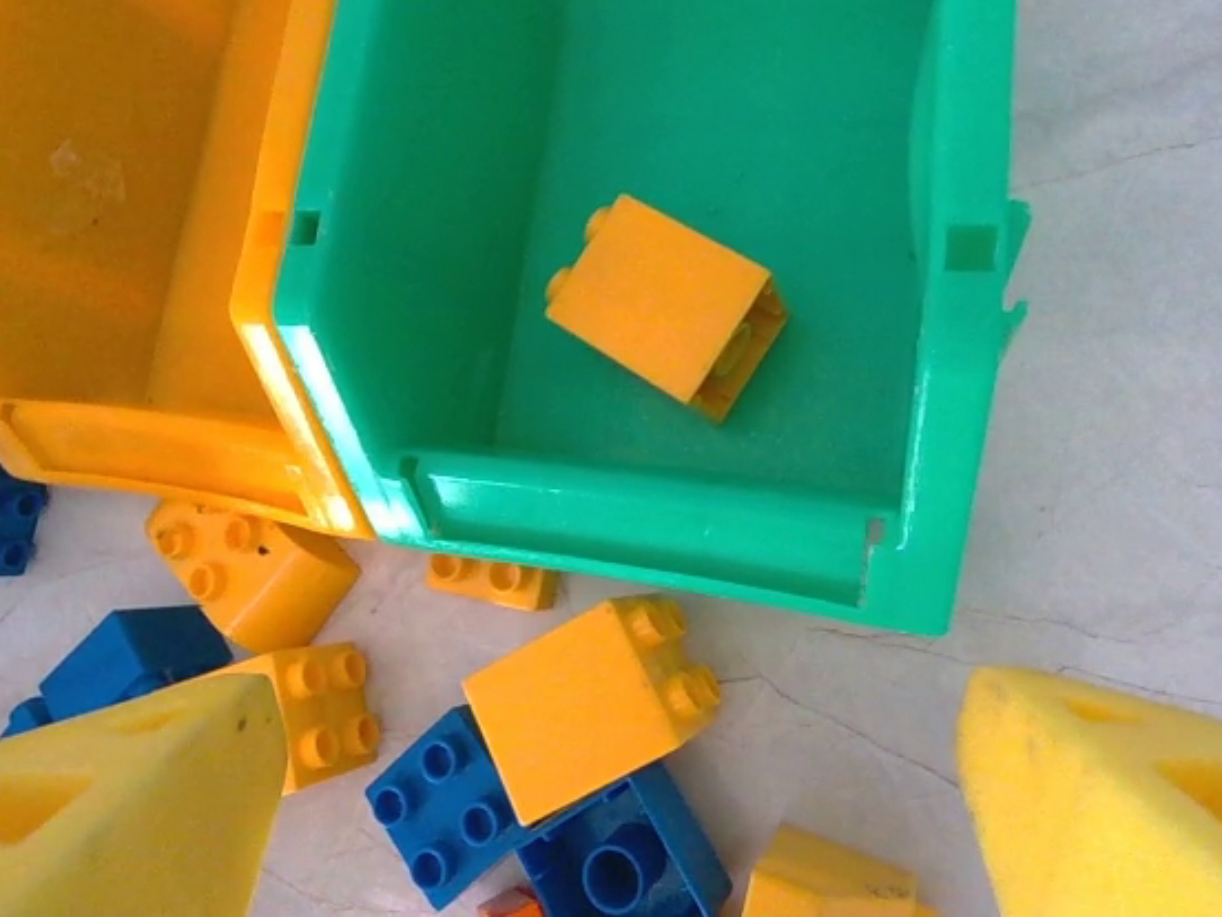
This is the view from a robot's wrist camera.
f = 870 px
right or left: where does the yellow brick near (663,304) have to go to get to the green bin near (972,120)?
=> Right
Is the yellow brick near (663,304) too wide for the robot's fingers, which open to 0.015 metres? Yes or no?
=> Yes
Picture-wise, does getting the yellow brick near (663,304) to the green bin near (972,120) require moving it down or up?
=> Up
